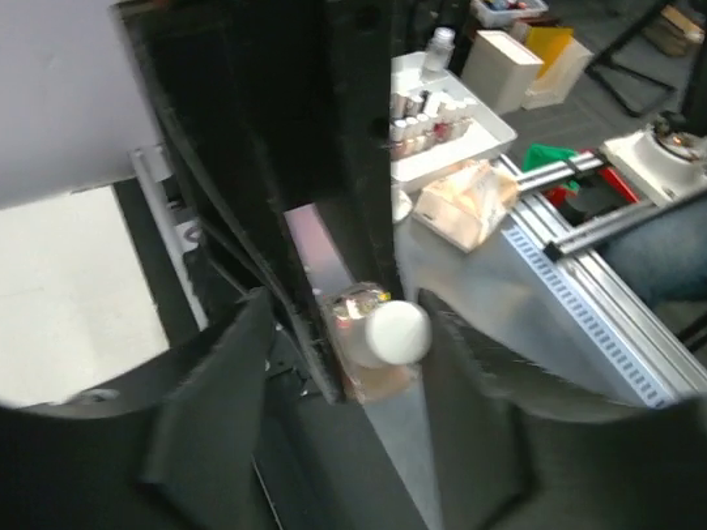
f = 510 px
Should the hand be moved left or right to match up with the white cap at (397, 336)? Right
